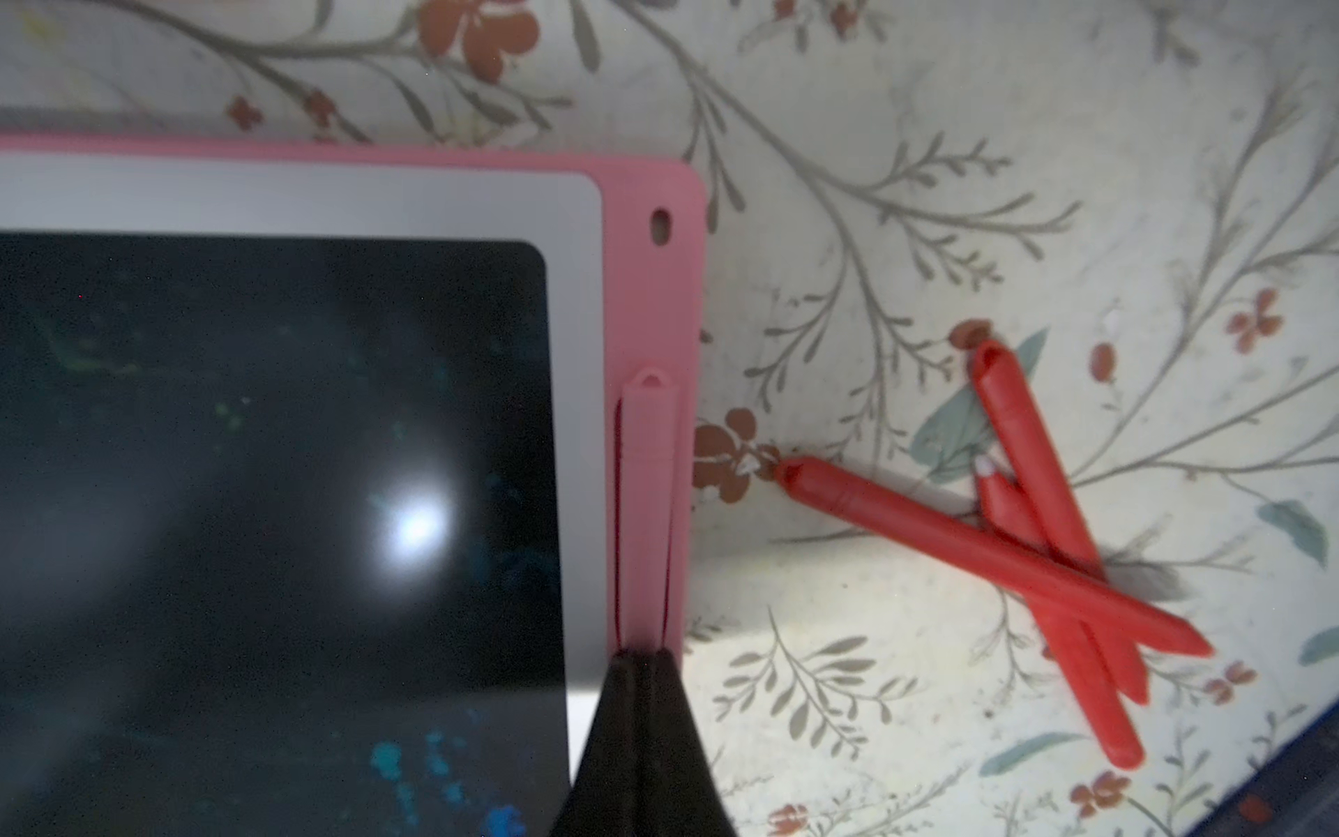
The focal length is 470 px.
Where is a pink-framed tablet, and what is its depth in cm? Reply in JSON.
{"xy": [328, 347], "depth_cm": 6.9}
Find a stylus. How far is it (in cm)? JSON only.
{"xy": [648, 411], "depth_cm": 7.9}
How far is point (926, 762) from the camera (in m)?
0.13
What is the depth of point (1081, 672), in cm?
11.6
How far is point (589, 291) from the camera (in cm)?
7.2
